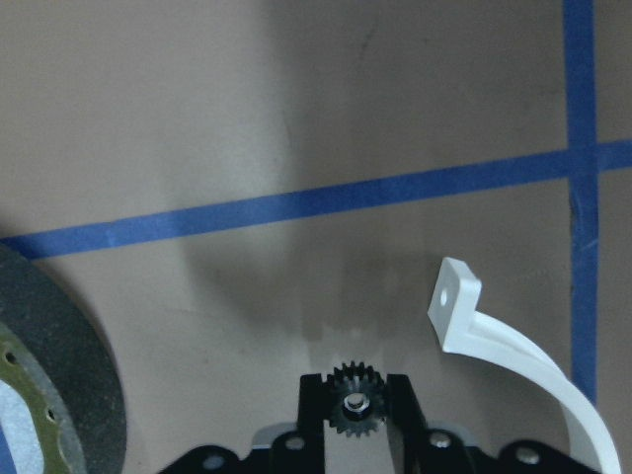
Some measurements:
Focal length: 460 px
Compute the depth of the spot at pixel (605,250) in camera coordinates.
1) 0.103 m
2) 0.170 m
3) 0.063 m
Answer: 2)
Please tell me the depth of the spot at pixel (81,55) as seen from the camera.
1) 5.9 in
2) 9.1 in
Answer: 1)
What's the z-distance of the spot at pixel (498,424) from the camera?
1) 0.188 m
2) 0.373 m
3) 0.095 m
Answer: 1)
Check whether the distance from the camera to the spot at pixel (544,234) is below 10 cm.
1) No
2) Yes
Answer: 1)
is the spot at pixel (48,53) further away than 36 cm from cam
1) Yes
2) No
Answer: 2)
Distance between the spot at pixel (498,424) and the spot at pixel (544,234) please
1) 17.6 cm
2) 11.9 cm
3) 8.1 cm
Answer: 3)
